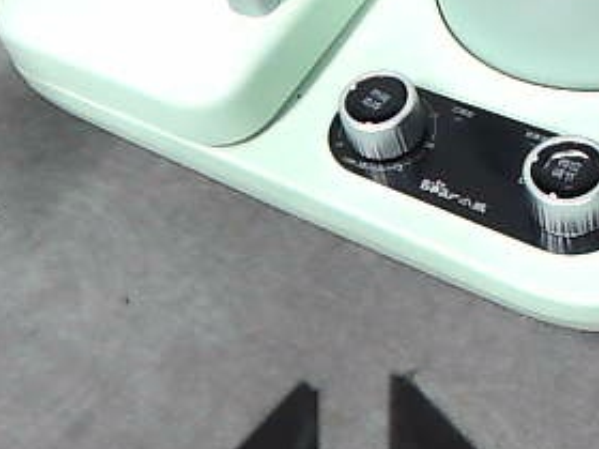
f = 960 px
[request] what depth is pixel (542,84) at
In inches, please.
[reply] ~15.5 in
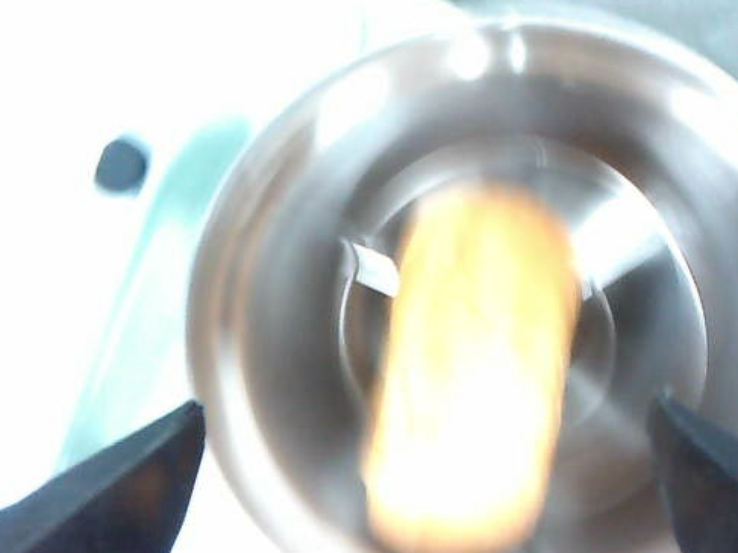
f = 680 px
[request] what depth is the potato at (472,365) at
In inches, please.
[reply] ~6.5 in
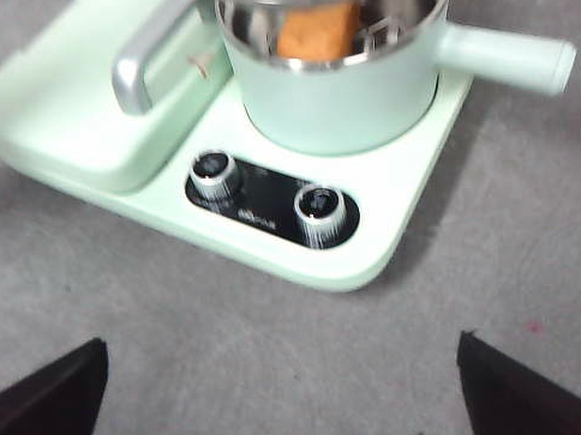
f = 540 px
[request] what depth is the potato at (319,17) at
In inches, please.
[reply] ~14.3 in
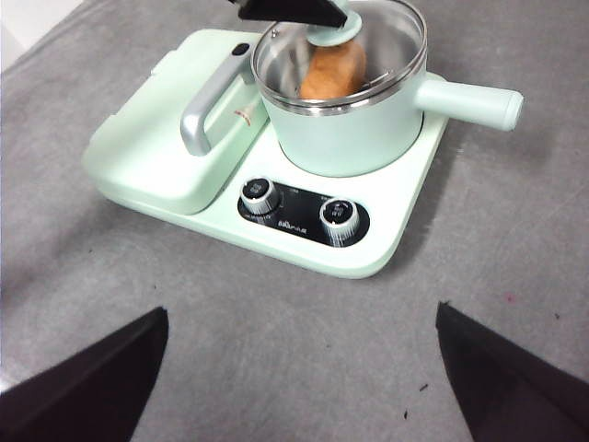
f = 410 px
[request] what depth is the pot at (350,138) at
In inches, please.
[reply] ~14.1 in
